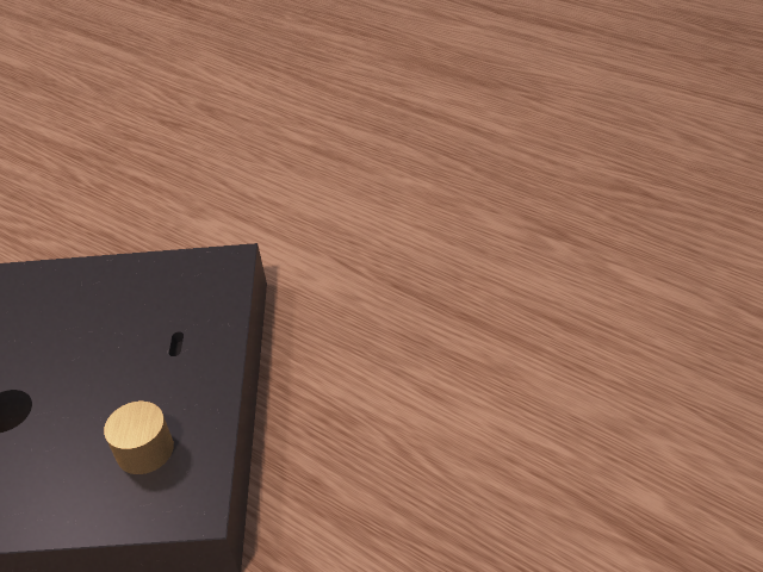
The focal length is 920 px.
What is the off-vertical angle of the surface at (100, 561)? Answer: Approximately 0 deg
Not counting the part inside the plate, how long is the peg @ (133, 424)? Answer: Approximately 2 centimeters
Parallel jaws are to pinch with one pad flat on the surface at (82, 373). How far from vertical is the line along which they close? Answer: Approximately 0 deg
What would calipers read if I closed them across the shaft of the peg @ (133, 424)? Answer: Approximately 3 centimeters
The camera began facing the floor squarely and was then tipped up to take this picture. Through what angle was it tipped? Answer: Approximately 46 deg
